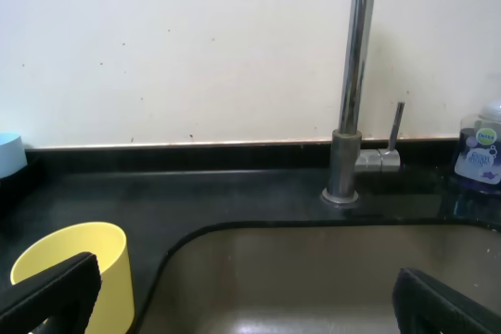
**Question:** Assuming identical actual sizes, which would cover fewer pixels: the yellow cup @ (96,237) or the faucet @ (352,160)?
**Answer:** the faucet

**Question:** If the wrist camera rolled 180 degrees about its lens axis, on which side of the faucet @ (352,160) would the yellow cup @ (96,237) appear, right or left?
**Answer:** right

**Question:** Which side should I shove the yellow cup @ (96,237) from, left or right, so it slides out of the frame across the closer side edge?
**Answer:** right

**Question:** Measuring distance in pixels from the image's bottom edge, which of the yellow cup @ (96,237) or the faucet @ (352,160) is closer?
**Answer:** the yellow cup

